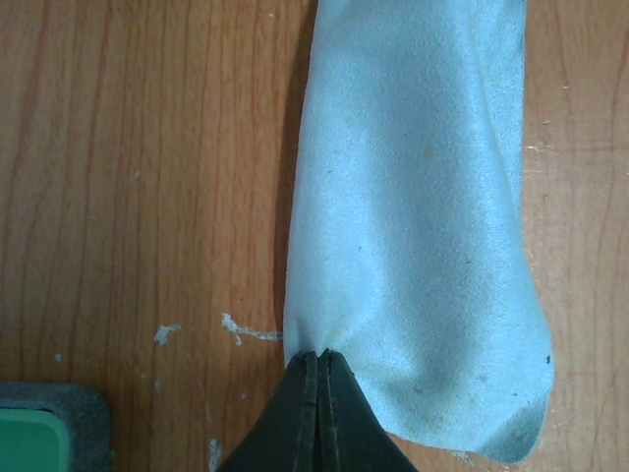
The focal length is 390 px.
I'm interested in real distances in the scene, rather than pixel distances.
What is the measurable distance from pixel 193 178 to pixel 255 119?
2.3cm

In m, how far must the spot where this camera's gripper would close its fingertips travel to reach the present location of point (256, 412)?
0.02

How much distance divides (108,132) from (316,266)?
0.07 meters

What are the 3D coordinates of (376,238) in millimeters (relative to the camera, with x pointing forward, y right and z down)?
(94, 16, 0)

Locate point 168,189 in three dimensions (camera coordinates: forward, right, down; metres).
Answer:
(0.101, -0.038, -0.013)

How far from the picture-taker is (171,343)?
10.0 centimetres

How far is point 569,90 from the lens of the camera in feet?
0.33

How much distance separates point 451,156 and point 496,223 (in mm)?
18

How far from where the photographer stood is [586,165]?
0.324 feet

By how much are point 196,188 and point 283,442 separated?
6.7 cm

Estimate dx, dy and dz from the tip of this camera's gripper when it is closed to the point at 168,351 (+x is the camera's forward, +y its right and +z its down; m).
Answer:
(0.005, -0.038, -0.005)

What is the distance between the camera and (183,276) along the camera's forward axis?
0.329ft

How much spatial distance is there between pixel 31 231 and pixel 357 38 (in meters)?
0.10

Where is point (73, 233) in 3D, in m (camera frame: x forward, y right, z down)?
(0.101, -0.063, -0.001)

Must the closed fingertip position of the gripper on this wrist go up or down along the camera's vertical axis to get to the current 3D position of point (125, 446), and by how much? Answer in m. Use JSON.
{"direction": "down", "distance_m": 0.020}

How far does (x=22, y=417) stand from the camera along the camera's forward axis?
0.279ft

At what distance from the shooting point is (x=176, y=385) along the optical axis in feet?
0.33

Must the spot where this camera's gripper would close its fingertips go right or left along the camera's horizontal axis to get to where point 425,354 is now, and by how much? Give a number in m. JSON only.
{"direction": "right", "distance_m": 0.025}

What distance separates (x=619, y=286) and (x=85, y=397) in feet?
0.45

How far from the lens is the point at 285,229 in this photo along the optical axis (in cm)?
10.0

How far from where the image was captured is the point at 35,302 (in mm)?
101

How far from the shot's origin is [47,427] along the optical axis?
0.09m
